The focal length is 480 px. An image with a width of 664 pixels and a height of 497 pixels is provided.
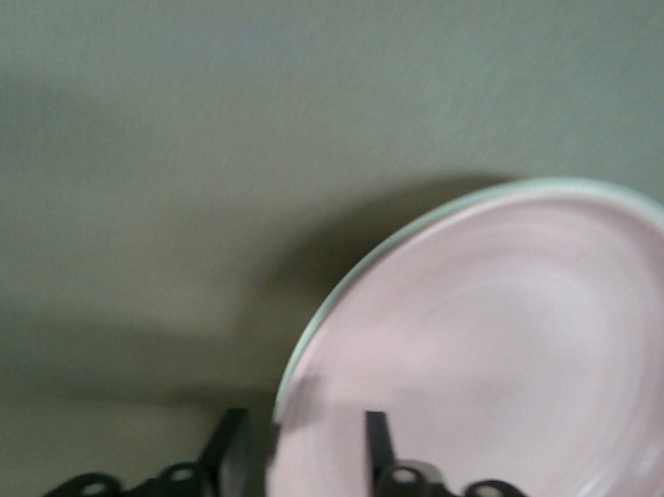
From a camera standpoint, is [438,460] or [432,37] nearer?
[432,37]

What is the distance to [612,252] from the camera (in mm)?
181

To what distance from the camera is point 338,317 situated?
172 mm

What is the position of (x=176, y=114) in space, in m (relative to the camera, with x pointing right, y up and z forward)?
(-0.051, 0.043, 0.158)

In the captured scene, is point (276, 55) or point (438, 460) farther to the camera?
point (438, 460)

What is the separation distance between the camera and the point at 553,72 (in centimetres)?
17.8

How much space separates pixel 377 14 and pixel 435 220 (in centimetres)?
7.1

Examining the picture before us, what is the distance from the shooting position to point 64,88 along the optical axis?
0.492 ft

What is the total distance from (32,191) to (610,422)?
0.245 metres

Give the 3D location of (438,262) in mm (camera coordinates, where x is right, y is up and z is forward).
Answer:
(38, -5, 172)

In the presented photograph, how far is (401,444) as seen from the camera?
0.192 m

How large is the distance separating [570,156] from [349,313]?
107 millimetres

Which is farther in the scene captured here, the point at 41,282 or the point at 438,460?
the point at 438,460

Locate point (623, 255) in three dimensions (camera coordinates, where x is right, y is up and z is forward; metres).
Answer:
(0.112, -0.003, 0.182)

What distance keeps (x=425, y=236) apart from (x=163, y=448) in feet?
0.435

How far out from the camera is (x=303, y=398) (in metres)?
0.176

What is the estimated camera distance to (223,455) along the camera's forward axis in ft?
0.418

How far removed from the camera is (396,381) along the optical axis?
0.185 m

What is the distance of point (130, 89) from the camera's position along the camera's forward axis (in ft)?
0.504

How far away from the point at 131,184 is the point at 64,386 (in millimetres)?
80

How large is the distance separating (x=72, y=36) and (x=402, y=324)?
143mm
